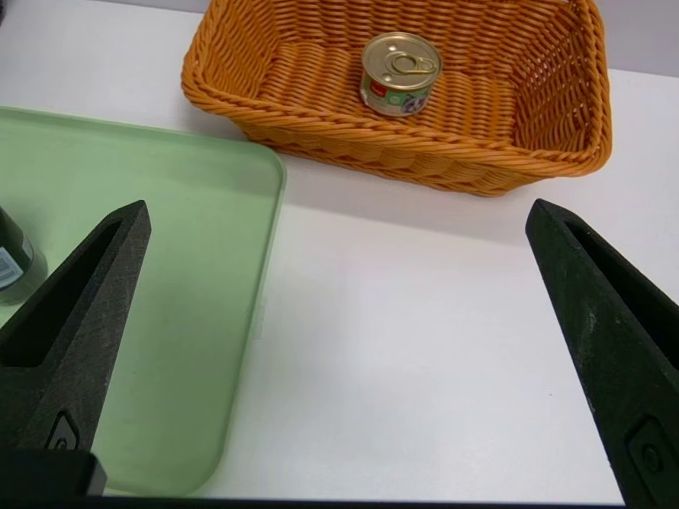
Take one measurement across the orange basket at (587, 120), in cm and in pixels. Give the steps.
True span: about 29.9 cm
Edges: (195, 34), (610, 104)
Apparent span = sqrt((610 - 195)^2 + (104 - 34)^2) = 421 px
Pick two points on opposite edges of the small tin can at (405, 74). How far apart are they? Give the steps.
True span: about 6.2 cm
Edges: (362, 72), (438, 76)
Apparent span = sqrt((438 - 362)^2 + (76 - 72)^2) = 76 px
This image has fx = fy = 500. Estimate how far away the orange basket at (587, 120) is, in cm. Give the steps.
Depth = focal length * true span / apparent span = 500 * 29.9 / 421 = 35.5 cm
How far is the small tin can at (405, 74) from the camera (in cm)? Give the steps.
Depth = focal length * true span / apparent span = 500 * 6.2 / 76 = 40.8 cm
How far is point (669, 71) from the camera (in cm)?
47.4
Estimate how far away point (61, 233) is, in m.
0.379
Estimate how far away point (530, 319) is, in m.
0.353
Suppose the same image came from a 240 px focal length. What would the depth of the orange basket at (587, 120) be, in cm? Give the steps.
Depth = focal length * true span / apparent span = 240 * 29.9 / 421 = 17.0 cm
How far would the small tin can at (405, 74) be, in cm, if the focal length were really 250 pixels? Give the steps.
Depth = focal length * true span / apparent span = 250 * 6.2 / 76 = 20.4 cm
